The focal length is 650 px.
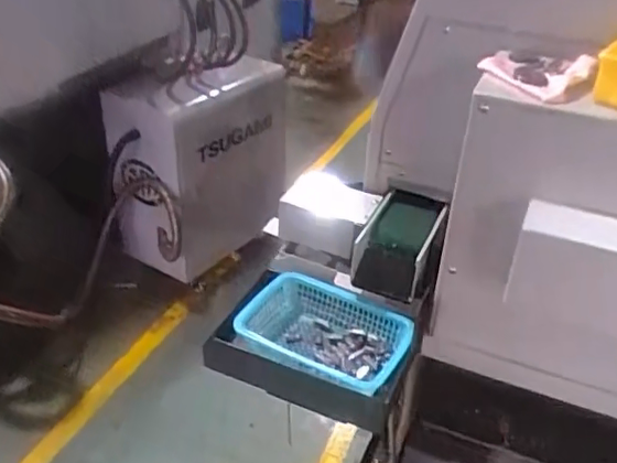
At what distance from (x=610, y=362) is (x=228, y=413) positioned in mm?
1099

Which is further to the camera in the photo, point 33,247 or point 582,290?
point 33,247

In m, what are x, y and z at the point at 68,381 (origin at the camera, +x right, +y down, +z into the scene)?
(-0.661, 0.415, 1.782)

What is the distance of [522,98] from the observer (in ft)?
2.308

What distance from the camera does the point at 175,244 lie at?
73.06 inches

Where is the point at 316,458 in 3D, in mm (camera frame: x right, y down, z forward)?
(20, 554, 1583)

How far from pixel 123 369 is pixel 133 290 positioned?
25.6cm

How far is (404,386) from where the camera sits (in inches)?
38.43

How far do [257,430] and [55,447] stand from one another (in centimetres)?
51.5

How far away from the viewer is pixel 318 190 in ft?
3.351

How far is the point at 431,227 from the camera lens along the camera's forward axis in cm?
95.2

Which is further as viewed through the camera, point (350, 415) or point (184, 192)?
point (184, 192)

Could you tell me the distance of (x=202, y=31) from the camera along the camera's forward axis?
1788 mm

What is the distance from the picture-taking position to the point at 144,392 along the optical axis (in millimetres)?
1751

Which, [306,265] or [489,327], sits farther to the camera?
[306,265]

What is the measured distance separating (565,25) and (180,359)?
1399 millimetres

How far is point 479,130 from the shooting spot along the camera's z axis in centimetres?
74.8

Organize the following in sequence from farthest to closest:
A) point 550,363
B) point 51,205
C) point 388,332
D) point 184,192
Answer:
1. point 51,205
2. point 184,192
3. point 388,332
4. point 550,363

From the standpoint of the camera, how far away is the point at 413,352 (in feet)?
3.112

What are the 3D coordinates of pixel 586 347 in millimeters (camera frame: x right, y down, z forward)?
(342, 143, 793)

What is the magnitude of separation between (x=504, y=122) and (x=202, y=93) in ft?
4.201

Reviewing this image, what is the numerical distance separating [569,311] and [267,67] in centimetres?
150.3

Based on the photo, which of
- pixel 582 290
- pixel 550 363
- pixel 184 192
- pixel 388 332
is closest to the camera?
pixel 582 290
